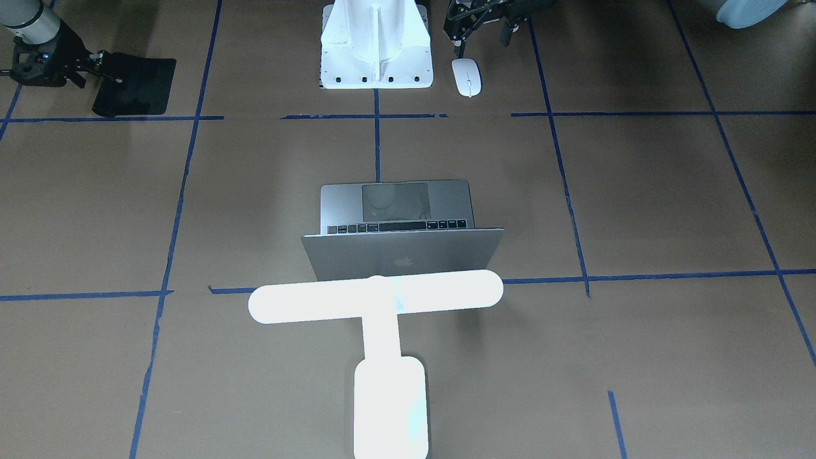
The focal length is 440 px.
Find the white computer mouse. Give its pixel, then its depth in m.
(466, 72), 1.027 m
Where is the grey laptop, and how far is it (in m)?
(375, 228), 0.872 m
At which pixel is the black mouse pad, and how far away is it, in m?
(131, 85), 1.002 m
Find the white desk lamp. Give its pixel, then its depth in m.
(391, 410), 0.427 m
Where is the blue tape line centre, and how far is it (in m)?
(377, 143), 0.965 m
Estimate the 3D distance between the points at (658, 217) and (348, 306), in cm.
74.7
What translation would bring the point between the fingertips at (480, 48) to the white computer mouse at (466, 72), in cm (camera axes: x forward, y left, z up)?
25.6, -0.9, 4.9
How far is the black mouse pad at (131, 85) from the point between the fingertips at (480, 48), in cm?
79.2
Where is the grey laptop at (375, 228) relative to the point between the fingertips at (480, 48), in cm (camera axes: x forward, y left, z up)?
10.0, 19.3, -31.5
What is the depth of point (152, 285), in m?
0.817
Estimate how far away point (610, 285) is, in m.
0.854
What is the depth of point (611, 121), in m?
1.021
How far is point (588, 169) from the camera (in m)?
0.965
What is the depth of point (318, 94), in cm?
101.6
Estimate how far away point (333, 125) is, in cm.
97.9
